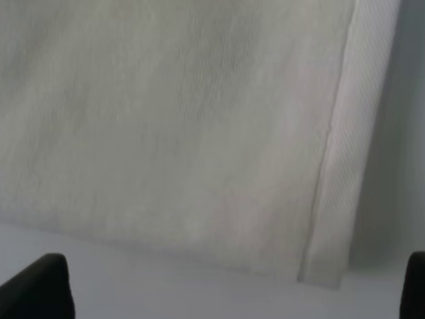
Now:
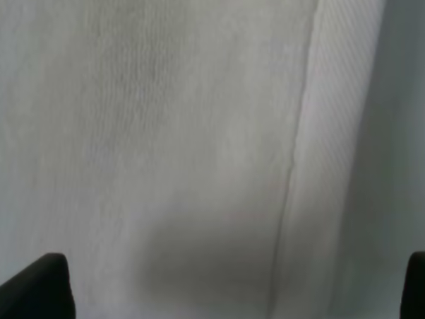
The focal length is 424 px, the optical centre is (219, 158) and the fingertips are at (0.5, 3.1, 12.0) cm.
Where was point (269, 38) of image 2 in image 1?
[316, 42]
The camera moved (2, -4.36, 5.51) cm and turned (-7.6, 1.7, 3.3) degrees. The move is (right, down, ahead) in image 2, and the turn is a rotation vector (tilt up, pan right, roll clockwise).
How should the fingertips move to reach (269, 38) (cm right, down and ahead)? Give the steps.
Same point in image 1: (316, 42)
Lens distortion: small
With the camera's turn undone = (316, 42) rotated by (7.6, -1.7, -3.3) degrees = (298, -26)
Disparity in y = -26 - 38 = -64 px
Pixels from centre = -26 - 158 = -184 px
Depth = (focal length * move down - pixels from centre * move ahead) / disparity = (424 * (-4.36) - (-184) * 5.51) / (-64) = (-1848.64 - (-1013.84)) / (-64) = -834.8 / (-64) = 13.0 cm
Right of the camera = (x - centre x) * depth / focal length = (269 - 219) * 13.0 / 424 = 1.5 cm
Down from the camera = (y - centre y) * depth / focal length = (38 - 158) * 13.0 / 424 = -3.7 cm
Offset = (right, down, depth) - fingertips = (1.5, -3.7, 13.0) - (0.5, 3.1, 12.0) = (1.0, -6.8, 1.0) cm
If I closed now, would that point be between the fingertips? no
